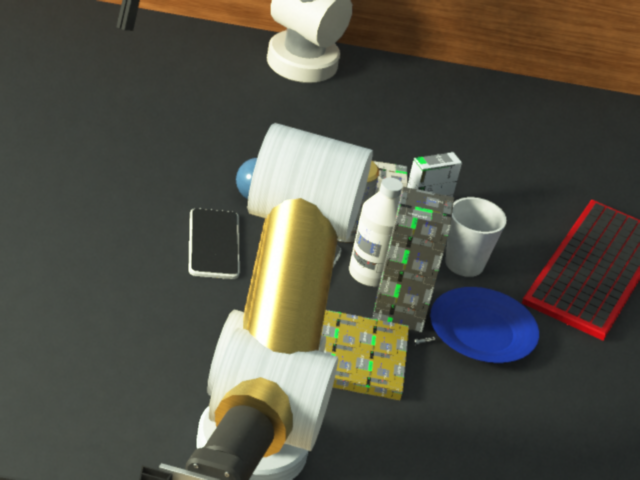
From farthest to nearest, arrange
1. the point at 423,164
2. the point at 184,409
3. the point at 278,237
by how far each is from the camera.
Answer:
the point at 423,164 > the point at 184,409 > the point at 278,237

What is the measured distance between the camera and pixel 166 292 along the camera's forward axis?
6.866 feet

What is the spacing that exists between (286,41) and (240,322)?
2.983 ft

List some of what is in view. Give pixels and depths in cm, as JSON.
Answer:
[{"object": "plate", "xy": [484, 324], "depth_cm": 214.0}, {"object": "cup", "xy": [473, 235], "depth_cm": 216.2}]

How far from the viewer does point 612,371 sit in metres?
2.11

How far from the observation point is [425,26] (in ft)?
8.69

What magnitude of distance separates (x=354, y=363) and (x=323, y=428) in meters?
0.12

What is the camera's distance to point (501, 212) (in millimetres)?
2203

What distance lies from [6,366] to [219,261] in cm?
36.4

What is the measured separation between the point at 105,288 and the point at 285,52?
2.186 feet

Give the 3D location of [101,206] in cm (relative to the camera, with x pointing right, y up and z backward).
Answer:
(-32.5, 5.0, -221.8)

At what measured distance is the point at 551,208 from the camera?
2392mm

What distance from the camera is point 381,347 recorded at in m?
2.05

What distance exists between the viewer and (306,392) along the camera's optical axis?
1.59 m

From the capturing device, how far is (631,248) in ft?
7.59

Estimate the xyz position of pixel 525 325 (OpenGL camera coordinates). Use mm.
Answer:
(295, -123, -2139)

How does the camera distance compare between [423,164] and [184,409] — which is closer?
[184,409]
